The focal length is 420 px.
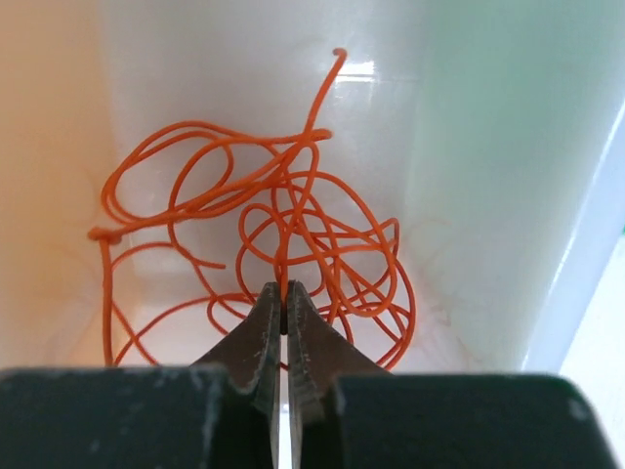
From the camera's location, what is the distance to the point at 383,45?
0.423ft

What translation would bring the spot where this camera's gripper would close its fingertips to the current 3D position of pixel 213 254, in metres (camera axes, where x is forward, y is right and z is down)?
(0.010, -0.027, -0.009)

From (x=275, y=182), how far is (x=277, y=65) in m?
0.039

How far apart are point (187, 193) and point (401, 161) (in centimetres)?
7.6

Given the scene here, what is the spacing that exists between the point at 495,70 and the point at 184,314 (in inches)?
5.62

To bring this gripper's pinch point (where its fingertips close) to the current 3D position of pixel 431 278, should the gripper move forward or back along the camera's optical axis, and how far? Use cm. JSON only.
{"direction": "forward", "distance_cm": 2.2}

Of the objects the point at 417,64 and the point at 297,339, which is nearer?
the point at 297,339

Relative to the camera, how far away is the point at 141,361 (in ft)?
0.578

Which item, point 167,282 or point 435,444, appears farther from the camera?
point 167,282

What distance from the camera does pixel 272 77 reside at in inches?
5.10

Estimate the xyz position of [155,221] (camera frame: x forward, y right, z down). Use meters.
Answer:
(0.151, -0.058, -0.005)

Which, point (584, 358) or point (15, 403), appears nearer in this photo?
point (15, 403)

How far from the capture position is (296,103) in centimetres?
13.4

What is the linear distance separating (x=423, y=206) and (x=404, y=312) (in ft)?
0.153

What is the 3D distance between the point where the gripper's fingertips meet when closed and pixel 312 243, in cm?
2.1

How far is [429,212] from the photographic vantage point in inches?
6.27

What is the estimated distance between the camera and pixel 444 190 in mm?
155

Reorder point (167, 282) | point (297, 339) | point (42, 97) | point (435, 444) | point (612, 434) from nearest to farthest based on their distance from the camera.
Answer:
point (435, 444) < point (297, 339) < point (42, 97) < point (167, 282) < point (612, 434)

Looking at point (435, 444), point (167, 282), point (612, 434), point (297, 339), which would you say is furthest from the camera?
point (612, 434)

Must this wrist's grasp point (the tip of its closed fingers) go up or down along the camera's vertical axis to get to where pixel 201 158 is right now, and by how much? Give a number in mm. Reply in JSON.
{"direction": "up", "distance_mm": 43}

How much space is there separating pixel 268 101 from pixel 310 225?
0.047 m

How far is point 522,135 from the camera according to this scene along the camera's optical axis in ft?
0.474

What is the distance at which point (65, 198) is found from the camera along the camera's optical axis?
143 mm

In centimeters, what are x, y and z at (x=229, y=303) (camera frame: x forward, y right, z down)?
(16.9, -3.4, 2.8)

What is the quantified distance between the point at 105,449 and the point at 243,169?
0.122 metres

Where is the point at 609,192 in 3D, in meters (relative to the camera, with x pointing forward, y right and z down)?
(0.153, 0.104, -0.015)

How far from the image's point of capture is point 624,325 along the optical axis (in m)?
0.189
